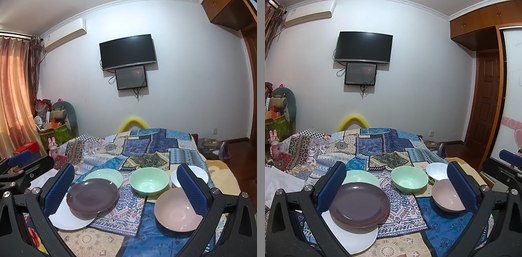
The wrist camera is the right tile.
which is deeper the white bowl near (436, 172) or the purple plate near (359, 203) the white bowl
The white bowl near (436, 172) to the purple plate near (359, 203), how far? I need it in cm. 36.1 centimetres
How much distance separates the camera from the pink bowl near (446, 198)? I need it in cm. 34.9 centimetres
Work out how far the patchwork cloth near (377, 146) is from the camera's viewpoint. I need it in cm. 76.9 centimetres
Which of point (318, 189) and the green bowl near (409, 179) is at the greater distance from the camera? the green bowl near (409, 179)
which is deeper the green plate near (361, 177) or point (451, 124) point (451, 124)
Could you work out the distance between the pink bowl near (446, 198) and point (451, 124)? I need it in cm. 195.4 centimetres
